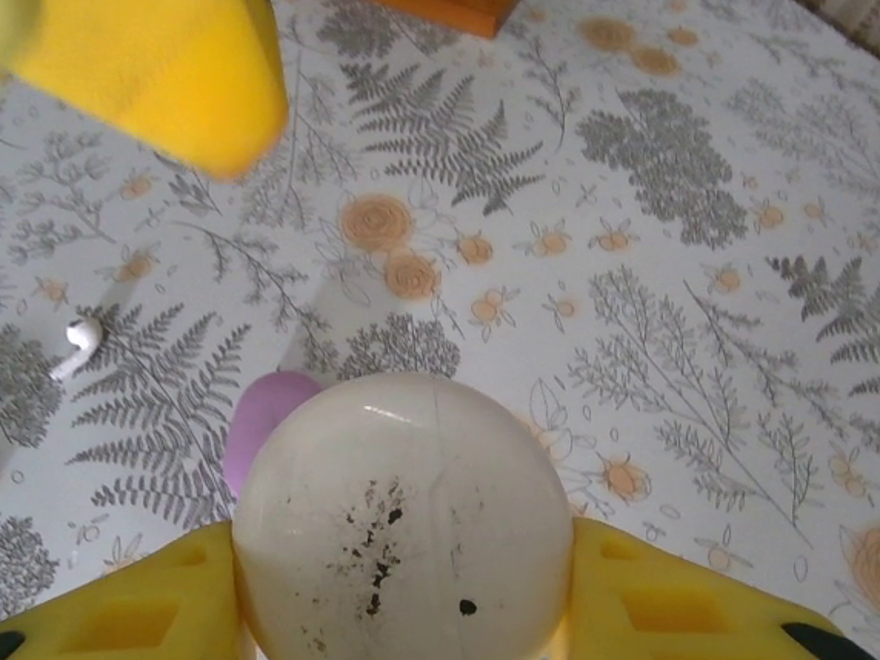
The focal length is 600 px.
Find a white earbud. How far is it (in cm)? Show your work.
Pixel: (85, 333)
Edge pixels: (69, 375), (90, 319)
Size in the image = √((90 - 69)² + (375 - 319)²) = 60 px
Physical size ≈ 2.9 cm
Depth = focal length × physical size / size in the image = 600 × 2.9 / 60 = 29.0 cm
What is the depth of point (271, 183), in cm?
35.1
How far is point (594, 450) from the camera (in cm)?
27.4
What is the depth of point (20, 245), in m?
0.326
